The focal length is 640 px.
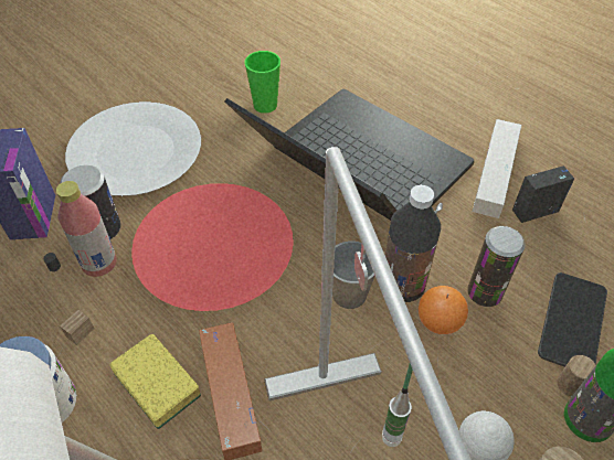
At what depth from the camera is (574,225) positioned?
106.2 centimetres

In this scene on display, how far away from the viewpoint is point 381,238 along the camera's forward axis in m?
1.044

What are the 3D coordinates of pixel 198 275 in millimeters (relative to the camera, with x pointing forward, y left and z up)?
(993, 170, -71)

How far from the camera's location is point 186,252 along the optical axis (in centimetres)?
102.2

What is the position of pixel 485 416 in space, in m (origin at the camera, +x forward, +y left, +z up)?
(0.791, -0.220, -0.230)

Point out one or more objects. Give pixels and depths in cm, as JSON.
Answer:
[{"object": "box", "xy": [230, 393], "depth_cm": 83.3}, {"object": "plate", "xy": [136, 146], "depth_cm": 117.5}, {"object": "phone", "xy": [572, 320], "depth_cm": 93.9}, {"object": "cup", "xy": [263, 81], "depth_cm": 116.9}]

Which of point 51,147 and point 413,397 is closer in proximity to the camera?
point 413,397

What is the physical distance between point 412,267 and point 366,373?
16.0 cm

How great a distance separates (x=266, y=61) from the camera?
120.5cm

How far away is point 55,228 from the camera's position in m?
1.057

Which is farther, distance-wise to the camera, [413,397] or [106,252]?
[106,252]

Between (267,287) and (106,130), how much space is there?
48.2 cm

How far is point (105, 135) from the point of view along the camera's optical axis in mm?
1192

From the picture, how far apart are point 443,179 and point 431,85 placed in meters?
0.271

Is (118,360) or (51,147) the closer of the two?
(118,360)

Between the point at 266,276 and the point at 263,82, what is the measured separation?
1.290ft

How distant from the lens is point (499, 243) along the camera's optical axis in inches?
34.23

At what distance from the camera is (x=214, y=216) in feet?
3.505
